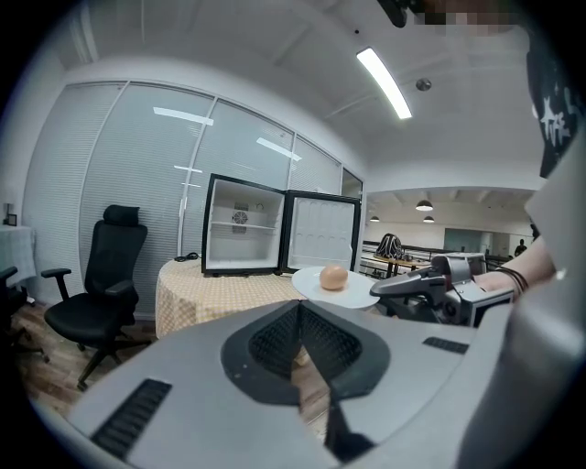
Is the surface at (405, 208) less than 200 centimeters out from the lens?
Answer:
No.
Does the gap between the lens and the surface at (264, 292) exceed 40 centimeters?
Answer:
Yes.
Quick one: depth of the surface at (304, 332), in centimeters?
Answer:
About 9.5 centimeters from the camera.
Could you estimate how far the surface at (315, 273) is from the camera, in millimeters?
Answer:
The surface at (315, 273) sits about 265 millimeters away.
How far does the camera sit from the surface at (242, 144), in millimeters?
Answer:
About 1284 millimeters from the camera.
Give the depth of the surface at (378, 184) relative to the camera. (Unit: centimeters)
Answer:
Its depth is about 277.5 centimeters.
